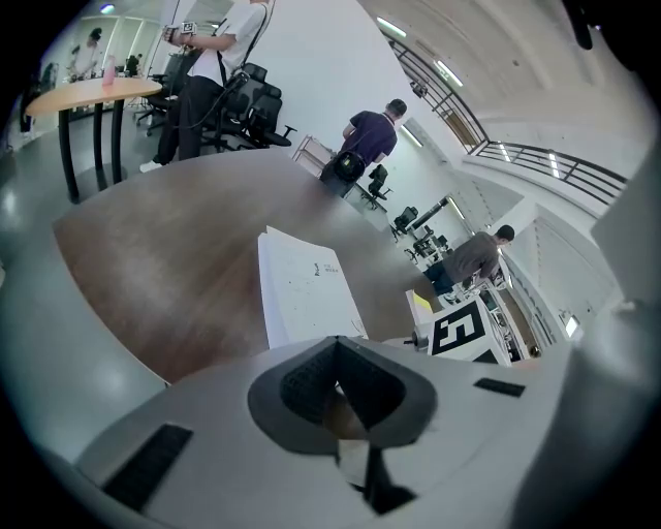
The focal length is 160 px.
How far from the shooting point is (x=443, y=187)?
4.167m

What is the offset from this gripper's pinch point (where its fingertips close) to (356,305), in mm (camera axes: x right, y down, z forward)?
(44, 41, 221)

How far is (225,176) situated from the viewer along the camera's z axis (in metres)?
0.302

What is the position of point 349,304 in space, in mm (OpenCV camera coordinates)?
(35, 87, 314)

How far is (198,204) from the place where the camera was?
0.723 ft

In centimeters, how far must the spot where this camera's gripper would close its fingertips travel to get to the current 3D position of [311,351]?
3.4

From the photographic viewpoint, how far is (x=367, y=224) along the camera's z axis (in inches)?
28.12

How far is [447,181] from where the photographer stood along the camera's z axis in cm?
400.6

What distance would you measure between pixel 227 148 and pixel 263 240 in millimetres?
2280

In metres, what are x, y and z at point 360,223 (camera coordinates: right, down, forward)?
(0.123, -0.168, 0.663)

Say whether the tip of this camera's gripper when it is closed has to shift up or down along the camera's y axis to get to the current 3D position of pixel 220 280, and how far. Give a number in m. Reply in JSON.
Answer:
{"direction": "up", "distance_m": 0.028}

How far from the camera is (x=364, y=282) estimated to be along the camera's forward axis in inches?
16.00

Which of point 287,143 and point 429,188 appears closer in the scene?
point 287,143

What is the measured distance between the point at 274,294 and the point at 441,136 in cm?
482.4

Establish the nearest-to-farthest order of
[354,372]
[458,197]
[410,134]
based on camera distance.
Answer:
1. [354,372]
2. [410,134]
3. [458,197]

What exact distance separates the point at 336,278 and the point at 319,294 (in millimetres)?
73

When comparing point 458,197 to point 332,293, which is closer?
point 332,293

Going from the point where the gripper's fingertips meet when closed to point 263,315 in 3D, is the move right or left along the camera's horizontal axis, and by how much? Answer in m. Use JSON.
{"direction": "left", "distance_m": 0.103}

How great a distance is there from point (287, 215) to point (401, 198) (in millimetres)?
5276

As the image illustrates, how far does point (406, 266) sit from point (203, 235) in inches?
30.98

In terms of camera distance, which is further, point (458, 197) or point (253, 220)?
point (458, 197)

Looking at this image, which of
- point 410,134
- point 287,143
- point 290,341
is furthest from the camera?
point 410,134

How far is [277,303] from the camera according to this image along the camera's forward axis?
0.701 feet

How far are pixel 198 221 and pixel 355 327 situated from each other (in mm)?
337

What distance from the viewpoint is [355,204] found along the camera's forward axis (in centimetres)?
381.0

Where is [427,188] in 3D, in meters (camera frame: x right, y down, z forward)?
(3.047, -2.381, 4.320)

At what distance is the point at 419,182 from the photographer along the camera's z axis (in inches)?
167.59
